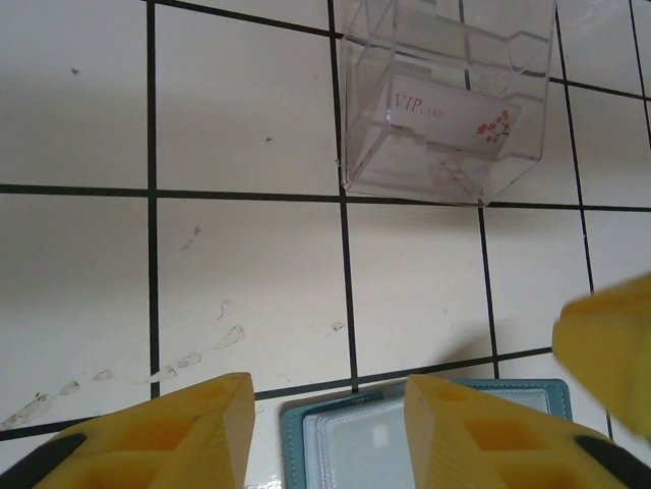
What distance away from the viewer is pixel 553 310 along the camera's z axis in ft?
0.92

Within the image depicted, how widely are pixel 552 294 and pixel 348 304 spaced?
0.16m

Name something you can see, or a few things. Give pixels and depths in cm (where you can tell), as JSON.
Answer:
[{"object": "whitish credit card", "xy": [448, 116], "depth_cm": 21.3}, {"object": "clear plastic box", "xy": [448, 92]}]

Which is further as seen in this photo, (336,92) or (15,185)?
(336,92)

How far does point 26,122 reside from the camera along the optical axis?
17.4 centimetres

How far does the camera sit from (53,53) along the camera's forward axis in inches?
7.14

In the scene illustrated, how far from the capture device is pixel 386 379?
0.736 feet

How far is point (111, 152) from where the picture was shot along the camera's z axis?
0.609 ft

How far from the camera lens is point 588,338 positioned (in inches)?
4.86

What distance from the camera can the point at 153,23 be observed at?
200 mm

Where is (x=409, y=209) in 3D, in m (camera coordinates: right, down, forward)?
(0.052, -0.023, 0.244)

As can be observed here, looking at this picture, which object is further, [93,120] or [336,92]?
[336,92]

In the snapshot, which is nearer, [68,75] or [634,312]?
[634,312]

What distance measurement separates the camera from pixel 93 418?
170 millimetres

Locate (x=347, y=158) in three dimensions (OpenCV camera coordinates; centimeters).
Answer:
(1.3, -4.9, 22.4)

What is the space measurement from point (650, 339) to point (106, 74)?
9.13 inches

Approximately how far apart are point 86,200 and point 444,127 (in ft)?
0.59

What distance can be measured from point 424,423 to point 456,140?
182mm
